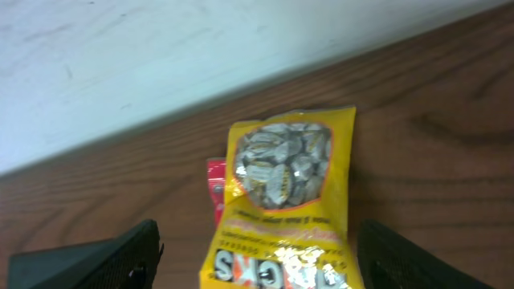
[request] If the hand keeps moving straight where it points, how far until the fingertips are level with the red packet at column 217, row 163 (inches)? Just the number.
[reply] 5.3
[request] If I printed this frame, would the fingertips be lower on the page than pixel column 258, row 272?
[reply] no
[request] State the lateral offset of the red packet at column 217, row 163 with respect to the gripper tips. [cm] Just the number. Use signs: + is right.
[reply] -3.5
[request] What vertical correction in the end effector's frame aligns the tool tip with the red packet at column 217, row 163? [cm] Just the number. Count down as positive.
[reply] 4.4
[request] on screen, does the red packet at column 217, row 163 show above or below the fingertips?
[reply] above
